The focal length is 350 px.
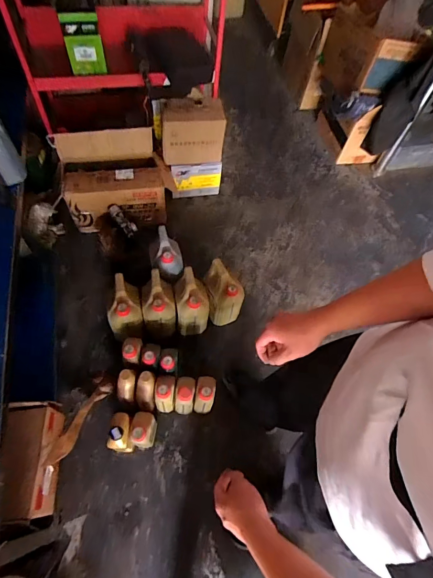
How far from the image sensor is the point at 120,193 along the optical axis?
152.0 centimetres

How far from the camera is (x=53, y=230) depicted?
5.127 feet

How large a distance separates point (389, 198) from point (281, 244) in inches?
29.82

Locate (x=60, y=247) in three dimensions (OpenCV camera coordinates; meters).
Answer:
(-0.705, -0.189, 1.573)

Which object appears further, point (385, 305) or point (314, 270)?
point (314, 270)

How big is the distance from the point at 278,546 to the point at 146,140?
160.9cm

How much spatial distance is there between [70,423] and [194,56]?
160.3cm

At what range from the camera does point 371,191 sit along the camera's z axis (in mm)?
2024

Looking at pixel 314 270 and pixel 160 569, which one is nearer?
pixel 160 569

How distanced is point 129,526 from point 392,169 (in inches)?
87.57

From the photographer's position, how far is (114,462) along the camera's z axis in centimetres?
124.5

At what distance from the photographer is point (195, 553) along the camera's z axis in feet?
3.737

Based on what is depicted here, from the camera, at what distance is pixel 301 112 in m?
2.323

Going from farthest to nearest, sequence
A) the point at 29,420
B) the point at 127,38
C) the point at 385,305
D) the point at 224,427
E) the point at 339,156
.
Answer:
1. the point at 339,156
2. the point at 127,38
3. the point at 224,427
4. the point at 29,420
5. the point at 385,305

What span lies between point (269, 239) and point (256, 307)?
1.349 ft

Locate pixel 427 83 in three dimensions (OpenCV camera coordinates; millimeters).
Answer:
(1001, -970, 1649)

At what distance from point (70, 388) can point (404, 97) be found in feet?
6.659

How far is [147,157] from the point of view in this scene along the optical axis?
1.684 m

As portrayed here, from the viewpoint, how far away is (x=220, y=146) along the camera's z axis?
167.2 centimetres

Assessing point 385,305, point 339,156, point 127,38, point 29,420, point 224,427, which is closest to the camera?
point 385,305

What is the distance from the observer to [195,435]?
130.8 centimetres

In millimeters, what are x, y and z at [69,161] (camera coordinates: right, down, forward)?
(-680, -590, 1612)

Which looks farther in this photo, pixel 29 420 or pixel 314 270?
pixel 314 270
